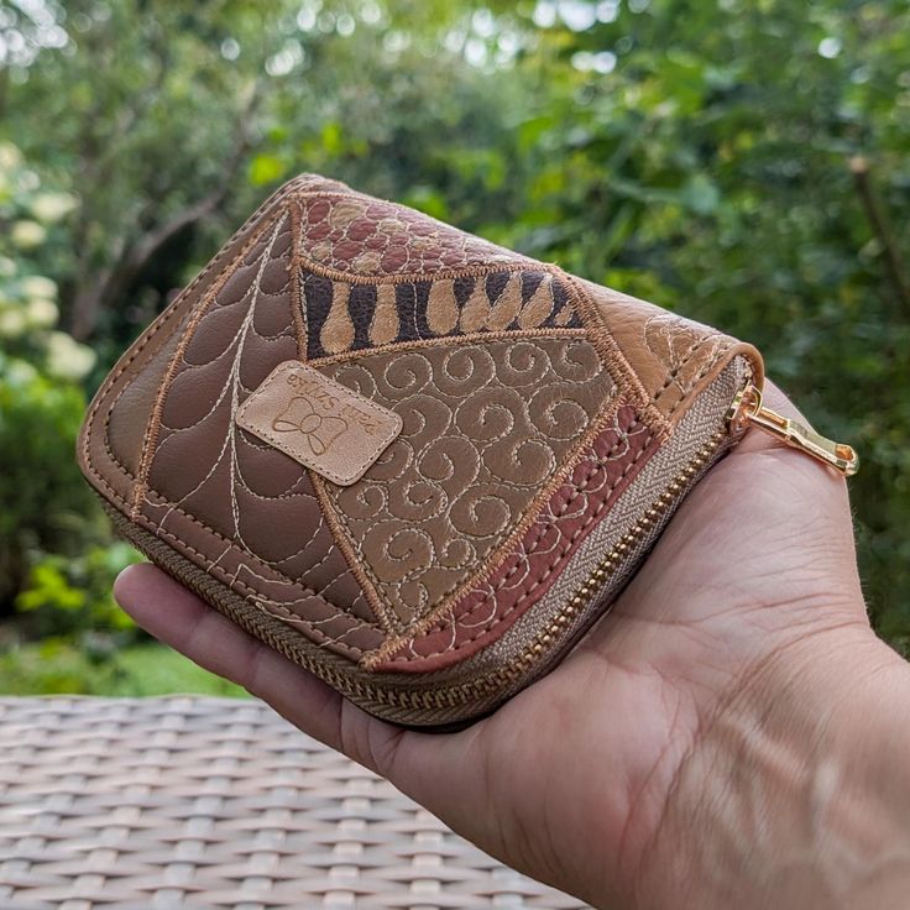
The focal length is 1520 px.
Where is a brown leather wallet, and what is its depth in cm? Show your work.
Position in the image: (413, 446)
Opposite edges: (85, 428), (846, 465)
Apparent size = √((846 - 85)² + (465 - 428)²) = 762 px
Real size ≈ 12.8 cm
Depth = focal length · real size / apparent size = 1520 · 12.8 / 762 = 25.5 cm
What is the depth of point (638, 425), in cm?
24.6
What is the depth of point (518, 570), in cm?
23.8
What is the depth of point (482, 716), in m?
0.25
